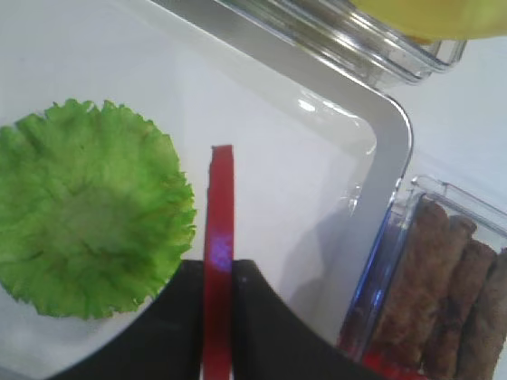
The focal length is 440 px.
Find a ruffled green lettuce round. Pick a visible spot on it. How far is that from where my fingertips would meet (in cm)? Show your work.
Where the fingertips would meet: at (218, 294), depth ≈ 12.2 cm
Ruffled green lettuce round: at (81, 210), depth ≈ 23.5 cm
Forward = object depth - fingertip depth = 23.5 - 12.2 = 11.3 cm
Right of the fingertips ≈ -7.3 cm
Down from the fingertips ≈ -2.2 cm
Distance = √(forward² + right² + down²) = √(11.3² + (-7.3)² + (-2.2)²) = 13.6 cm
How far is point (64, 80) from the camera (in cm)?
25.3
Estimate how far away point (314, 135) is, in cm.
29.2
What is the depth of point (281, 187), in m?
0.28
